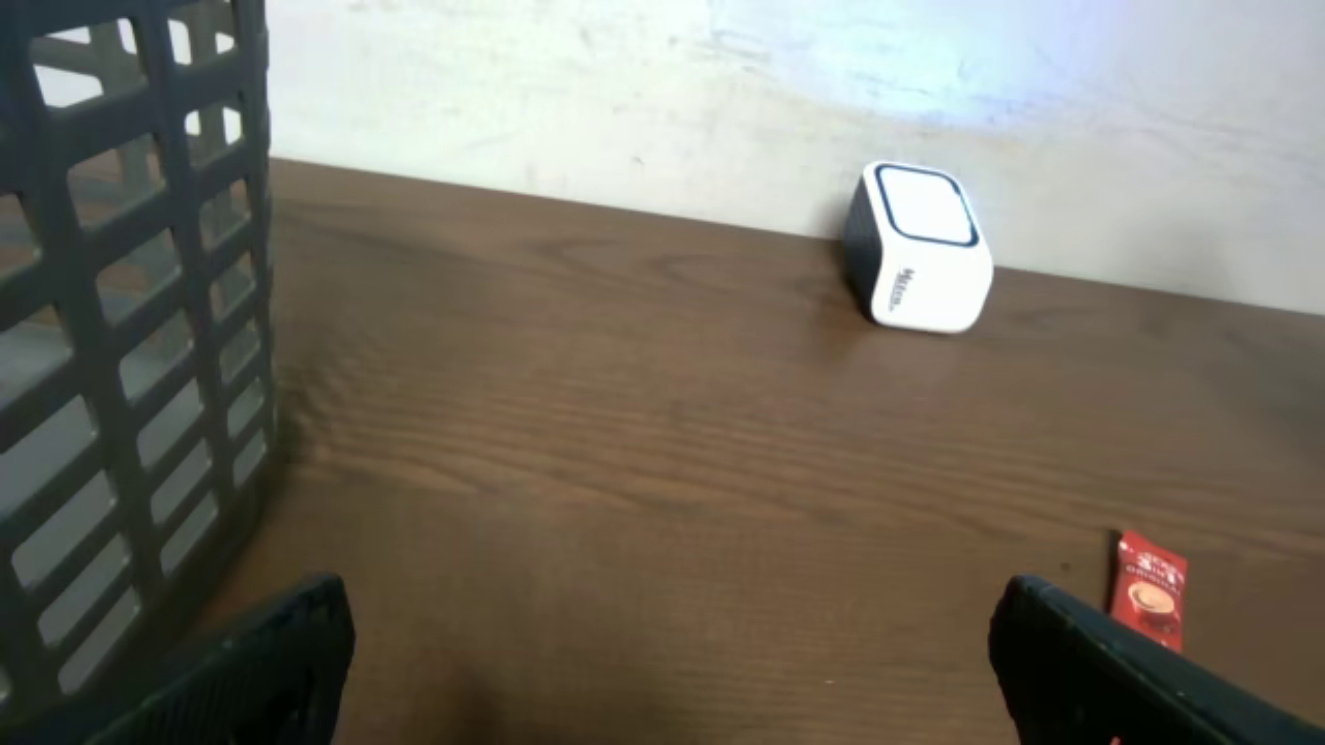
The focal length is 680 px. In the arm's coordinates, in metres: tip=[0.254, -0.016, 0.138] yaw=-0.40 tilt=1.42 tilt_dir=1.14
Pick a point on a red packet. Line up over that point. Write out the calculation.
Red packet: at (1147, 586)
Going straight down, the gripper lands: below the picture
Error right in the picture ≈ 0.269 m
Error up in the picture ≈ 0.150 m
Picture right, in the arm's axes = (cos(yaw), sin(yaw)) = (cos(-0.40), sin(-0.40)) = (0.921, -0.389)
Picture up, in the arm's axes = (-sin(yaw), cos(yaw)) = (0.389, 0.921)
Move = error right × picture right + error up × picture up = 0.269 × (0.921, -0.389) + 0.150 × (0.389, 0.921) = (0.306, 0.034) m
Target = tip + move = (0.254, -0.016) + (0.306, 0.034) = (0.560, 0.018) m
Distance to move = √(0.306² + 0.034²) = 0.308 m
Lined up to begin with (within 0.02 m)? 0.308 ≥ 0.02, so no
